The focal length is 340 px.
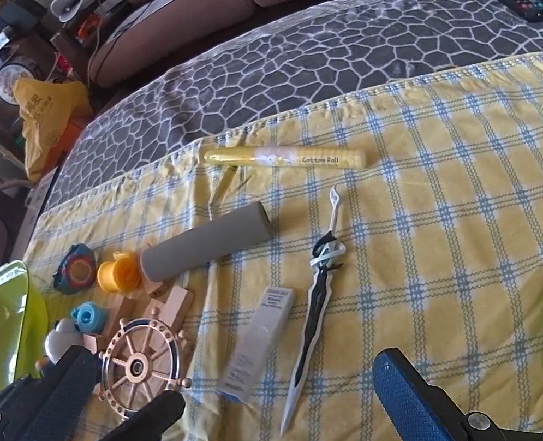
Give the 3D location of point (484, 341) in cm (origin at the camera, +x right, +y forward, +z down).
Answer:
(11.5, 14.5, 6.0)

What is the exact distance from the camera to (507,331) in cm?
14.1

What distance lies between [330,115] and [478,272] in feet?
0.59

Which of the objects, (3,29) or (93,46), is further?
(3,29)

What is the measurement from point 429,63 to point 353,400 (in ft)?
0.97

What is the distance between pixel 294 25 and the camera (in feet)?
1.38

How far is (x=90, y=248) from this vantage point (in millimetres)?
333

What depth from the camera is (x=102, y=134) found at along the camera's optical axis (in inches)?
19.70

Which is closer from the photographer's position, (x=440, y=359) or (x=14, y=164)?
(x=440, y=359)

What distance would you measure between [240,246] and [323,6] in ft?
1.31

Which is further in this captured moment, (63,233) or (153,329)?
(63,233)

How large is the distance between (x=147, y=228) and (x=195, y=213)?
0.202ft

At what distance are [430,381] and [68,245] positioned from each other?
1.311ft

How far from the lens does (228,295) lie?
22.9cm

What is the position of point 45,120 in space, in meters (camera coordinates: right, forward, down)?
(-0.697, 0.852, -0.334)

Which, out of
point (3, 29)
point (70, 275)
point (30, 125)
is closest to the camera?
point (70, 275)

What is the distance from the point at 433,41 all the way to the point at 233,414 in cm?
38.2

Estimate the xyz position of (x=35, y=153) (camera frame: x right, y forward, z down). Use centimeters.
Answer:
(-79.0, 92.3, -25.1)

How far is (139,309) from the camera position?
25.3 cm

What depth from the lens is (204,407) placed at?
182 mm

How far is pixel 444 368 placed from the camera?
0.483ft

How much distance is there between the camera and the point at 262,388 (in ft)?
0.59

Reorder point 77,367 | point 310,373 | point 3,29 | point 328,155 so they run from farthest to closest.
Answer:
point 3,29
point 328,155
point 310,373
point 77,367
